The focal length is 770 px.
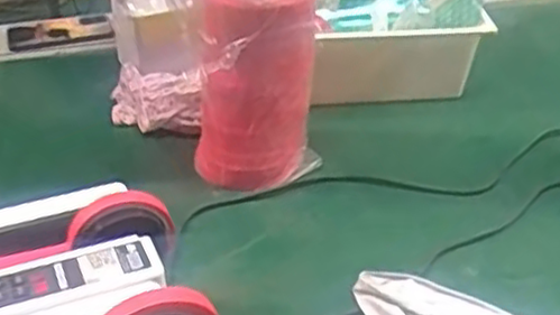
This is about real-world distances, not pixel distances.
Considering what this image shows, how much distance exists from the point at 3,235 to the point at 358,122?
0.547 meters

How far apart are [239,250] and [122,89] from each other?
0.351m

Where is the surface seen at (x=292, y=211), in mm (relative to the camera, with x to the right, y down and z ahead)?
(14, 61, 880)

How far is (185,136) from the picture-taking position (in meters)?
1.029

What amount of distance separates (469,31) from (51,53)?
0.656 m

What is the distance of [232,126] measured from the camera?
901 mm

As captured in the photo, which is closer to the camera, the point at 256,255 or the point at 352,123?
the point at 256,255

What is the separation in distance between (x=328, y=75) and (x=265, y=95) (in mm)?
231

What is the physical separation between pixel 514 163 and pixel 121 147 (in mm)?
529

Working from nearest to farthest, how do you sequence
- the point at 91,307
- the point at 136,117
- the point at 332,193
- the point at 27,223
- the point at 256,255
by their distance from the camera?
the point at 91,307, the point at 27,223, the point at 256,255, the point at 332,193, the point at 136,117

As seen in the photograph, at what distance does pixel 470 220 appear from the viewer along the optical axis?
0.873 metres

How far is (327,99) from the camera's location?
1075mm

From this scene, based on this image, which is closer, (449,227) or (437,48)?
(449,227)

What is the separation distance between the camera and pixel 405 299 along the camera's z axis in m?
0.764

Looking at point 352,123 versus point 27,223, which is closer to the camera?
point 27,223

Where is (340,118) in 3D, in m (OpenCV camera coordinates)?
(0.083, -0.054, 1.063)

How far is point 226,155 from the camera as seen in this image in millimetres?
937

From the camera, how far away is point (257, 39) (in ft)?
2.630

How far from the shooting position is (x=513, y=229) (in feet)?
2.836

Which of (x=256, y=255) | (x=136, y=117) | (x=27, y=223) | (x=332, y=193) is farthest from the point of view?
(x=136, y=117)

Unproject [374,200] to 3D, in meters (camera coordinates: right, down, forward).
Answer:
(0.111, 0.050, 0.908)

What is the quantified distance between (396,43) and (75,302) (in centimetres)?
63.4

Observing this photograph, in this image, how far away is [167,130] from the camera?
3.340 feet
